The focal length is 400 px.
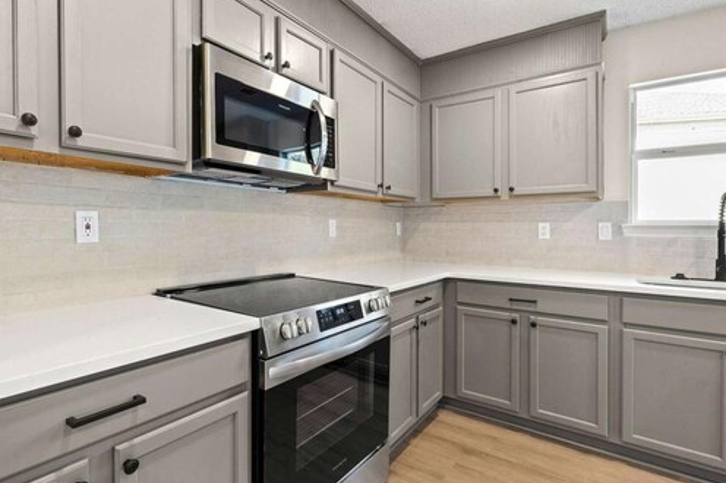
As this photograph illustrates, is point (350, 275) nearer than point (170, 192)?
No

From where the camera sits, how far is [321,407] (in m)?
1.56

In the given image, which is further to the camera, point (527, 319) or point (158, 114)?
point (527, 319)

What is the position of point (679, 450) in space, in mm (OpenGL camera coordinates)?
(1565, -1032, -2107)

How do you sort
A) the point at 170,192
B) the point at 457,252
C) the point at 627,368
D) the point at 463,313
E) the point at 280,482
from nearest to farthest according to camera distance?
the point at 280,482, the point at 170,192, the point at 627,368, the point at 463,313, the point at 457,252

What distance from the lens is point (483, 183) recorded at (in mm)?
2960

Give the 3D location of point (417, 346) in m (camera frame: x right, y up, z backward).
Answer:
(0.31, -0.60, -2.36)

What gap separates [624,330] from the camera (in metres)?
2.22

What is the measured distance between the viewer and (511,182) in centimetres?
286

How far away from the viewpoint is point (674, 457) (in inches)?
84.0

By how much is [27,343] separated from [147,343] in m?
0.30

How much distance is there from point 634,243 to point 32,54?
3189mm

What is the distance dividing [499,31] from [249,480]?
290 cm

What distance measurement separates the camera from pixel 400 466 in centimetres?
215

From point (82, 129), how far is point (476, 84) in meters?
2.59

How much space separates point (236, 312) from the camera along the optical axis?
1.35m

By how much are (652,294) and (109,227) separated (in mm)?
2555

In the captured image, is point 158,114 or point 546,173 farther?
point 546,173

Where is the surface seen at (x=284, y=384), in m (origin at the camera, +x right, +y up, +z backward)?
(-0.26, -0.48, -1.34)

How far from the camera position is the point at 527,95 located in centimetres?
279

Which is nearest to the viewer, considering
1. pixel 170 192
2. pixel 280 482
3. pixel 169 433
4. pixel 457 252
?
pixel 169 433

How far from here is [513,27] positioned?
105 inches

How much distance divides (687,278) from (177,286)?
2800 mm
